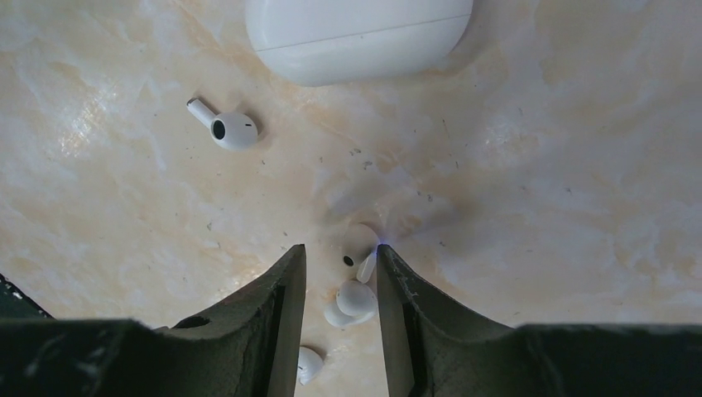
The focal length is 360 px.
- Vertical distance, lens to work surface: 13 cm
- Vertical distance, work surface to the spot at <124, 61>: 0 cm
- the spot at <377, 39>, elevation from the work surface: 2 cm
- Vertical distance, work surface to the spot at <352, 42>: 2 cm
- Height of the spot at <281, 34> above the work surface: 2 cm
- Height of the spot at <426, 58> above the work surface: 2 cm
